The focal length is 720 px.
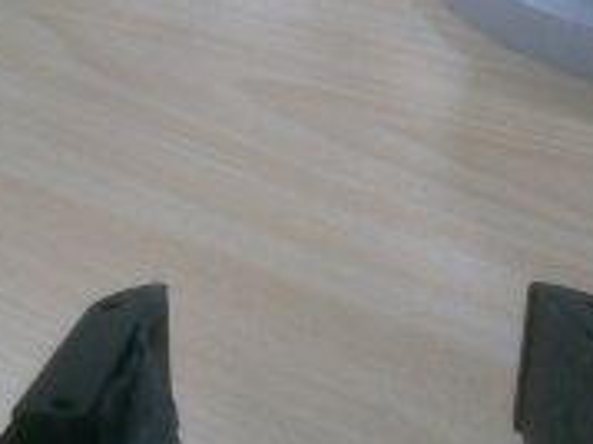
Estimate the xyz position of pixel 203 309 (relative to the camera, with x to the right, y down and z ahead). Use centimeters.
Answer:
(-2.2, 2.1, 17.2)

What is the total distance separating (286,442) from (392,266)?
5.4 centimetres

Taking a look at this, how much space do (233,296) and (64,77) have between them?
0.374 ft

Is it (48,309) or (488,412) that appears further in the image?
(48,309)

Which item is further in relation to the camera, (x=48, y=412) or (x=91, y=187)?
(x=91, y=187)

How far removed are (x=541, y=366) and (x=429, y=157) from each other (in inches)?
4.58

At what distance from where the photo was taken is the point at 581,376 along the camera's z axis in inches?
3.40

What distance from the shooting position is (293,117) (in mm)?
222

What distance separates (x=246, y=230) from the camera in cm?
19.0

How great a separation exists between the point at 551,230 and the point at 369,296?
51mm

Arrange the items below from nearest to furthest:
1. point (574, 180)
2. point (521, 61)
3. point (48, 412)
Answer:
point (48, 412) < point (574, 180) < point (521, 61)

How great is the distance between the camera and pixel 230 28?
259mm

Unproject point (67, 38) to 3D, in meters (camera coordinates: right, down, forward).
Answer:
(-0.081, -0.065, 0.261)

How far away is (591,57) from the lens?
22.4 centimetres

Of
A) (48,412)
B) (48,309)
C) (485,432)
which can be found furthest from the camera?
(48,309)

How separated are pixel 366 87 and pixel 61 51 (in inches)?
4.23

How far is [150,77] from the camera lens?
241 millimetres

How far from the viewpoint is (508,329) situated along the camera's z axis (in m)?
0.16

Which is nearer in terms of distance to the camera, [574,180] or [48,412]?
[48,412]

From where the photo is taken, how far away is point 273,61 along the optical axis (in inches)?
9.59

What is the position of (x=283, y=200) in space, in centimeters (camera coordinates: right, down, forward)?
(-0.4, -0.6, 19.7)

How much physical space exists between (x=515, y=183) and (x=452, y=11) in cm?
8.8

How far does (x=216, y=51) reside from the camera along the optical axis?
249 mm
